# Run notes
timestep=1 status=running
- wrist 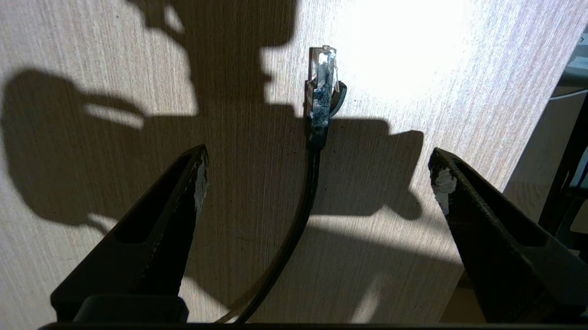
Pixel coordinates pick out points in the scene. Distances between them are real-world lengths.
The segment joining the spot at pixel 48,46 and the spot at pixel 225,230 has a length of 12.6 centimetres.
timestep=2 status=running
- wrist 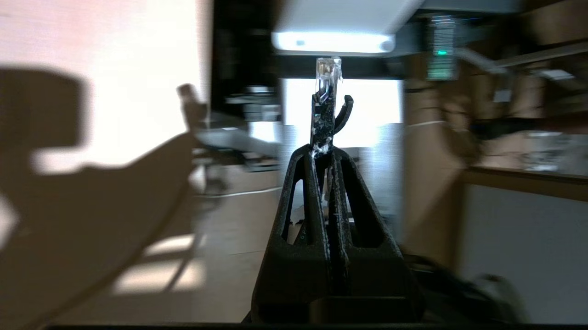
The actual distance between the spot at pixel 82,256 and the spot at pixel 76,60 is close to 13.7 centimetres.
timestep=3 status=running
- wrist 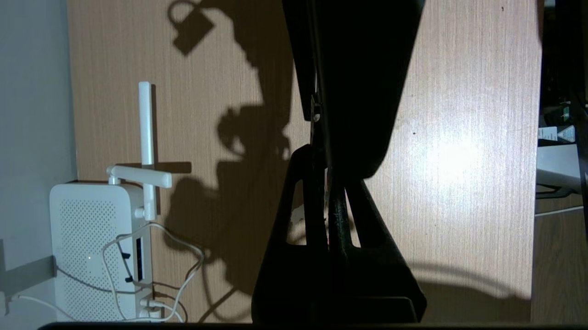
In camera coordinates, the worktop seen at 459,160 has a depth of 31.6 centimetres.
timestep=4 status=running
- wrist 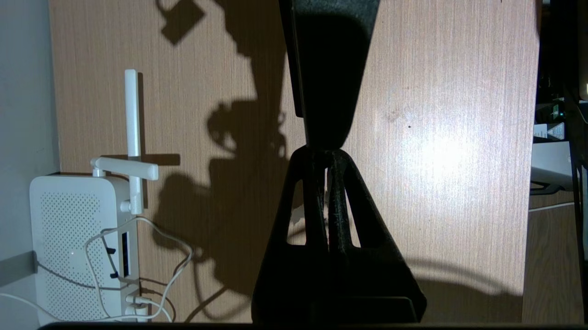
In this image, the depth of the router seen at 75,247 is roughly 34.3 centimetres.
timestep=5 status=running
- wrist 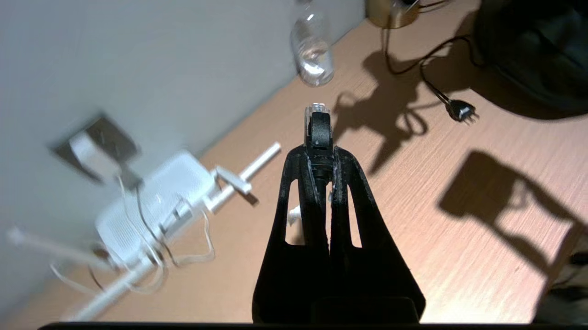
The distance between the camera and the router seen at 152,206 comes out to 52.4 centimetres.
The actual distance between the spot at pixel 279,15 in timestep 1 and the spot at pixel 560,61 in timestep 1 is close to 11.6 centimetres.
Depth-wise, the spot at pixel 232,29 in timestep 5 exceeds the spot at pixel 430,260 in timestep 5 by 14.4 centimetres.
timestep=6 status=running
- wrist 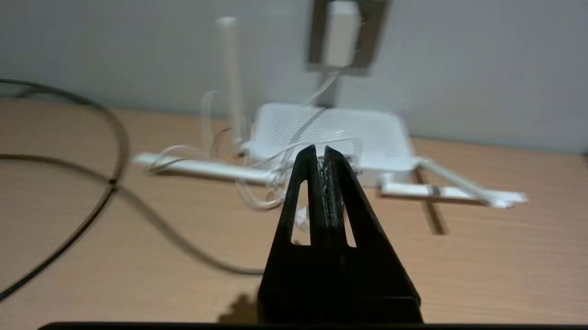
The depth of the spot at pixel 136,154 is 40.6 centimetres.
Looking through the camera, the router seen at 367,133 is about 40.8 centimetres away.
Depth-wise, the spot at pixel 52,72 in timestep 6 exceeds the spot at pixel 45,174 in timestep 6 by 5.8 centimetres.
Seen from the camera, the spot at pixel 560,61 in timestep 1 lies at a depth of 12.1 centimetres.
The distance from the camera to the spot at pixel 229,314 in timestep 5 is 42.1 centimetres.
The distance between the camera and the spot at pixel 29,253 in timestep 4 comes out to 35.3 centimetres.
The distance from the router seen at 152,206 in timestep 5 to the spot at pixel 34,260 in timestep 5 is 20.8 centimetres.
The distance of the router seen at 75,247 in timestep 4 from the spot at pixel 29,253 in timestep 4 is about 6.5 centimetres.
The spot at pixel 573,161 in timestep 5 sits 42.7 centimetres from the camera.
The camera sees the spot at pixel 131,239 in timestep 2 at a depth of 22.6 centimetres.
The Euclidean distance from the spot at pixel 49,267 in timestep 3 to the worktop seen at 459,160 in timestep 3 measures 51.5 centimetres.
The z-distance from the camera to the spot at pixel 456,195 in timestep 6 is 36.0 centimetres.
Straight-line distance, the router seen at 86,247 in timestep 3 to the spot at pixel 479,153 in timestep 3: 46.7 centimetres.
